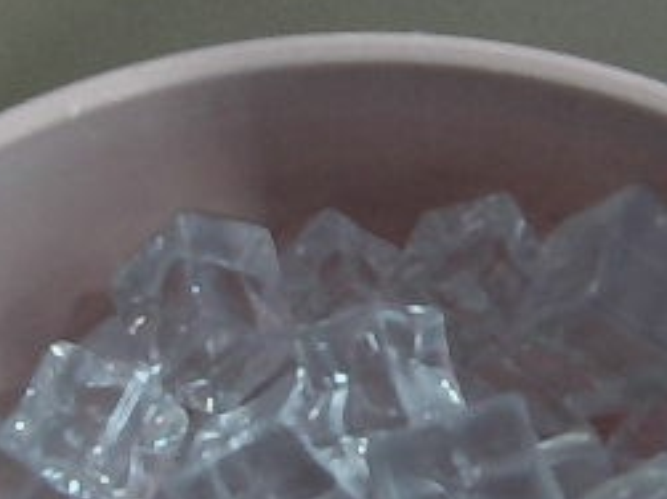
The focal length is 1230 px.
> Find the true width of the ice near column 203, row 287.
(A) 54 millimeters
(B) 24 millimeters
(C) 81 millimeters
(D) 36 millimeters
B
